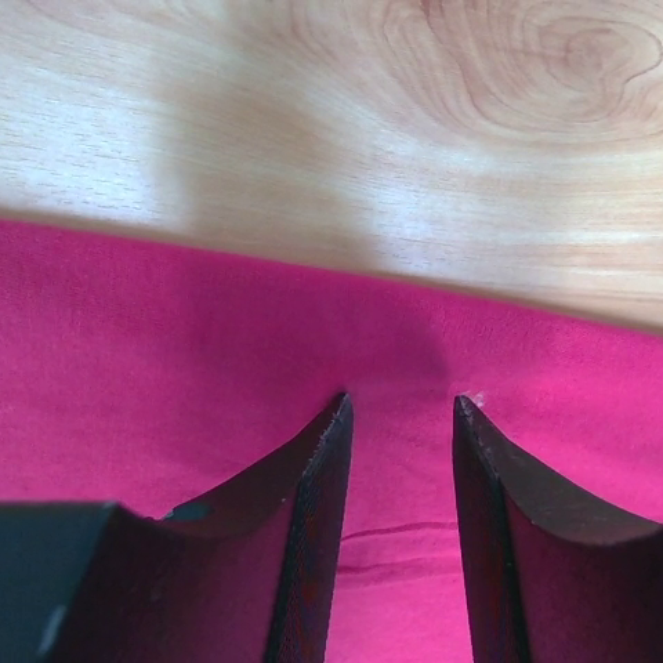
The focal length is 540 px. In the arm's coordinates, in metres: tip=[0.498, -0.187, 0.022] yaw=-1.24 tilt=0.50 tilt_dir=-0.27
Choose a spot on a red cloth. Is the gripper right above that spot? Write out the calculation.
Red cloth: pixel (129, 372)
Going straight down, the gripper lands at: (394, 397)
Gap right in the picture ≈ -0.067 m
Gap up in the picture ≈ 0.019 m
Picture right, in the arm's axes = (cos(yaw), sin(yaw)) = (cos(-1.24), sin(-1.24)) = (0.325, -0.946)
Picture up, in the arm's axes = (-sin(yaw), cos(yaw)) = (0.946, 0.325)
Move = gap right · picture right + gap up · picture up = -0.067 · (0.325, -0.946) + 0.019 · (0.946, 0.325) = (-0.004, 0.070) m
Goal = tip + move = (0.498, -0.187) + (-0.004, 0.070) = (0.494, -0.117) m
Length of the move = √((-0.004)² + 0.070²) = 0.070 m
Lined up (within 0.02 m)? 0.070 ≥ 0.02, so no
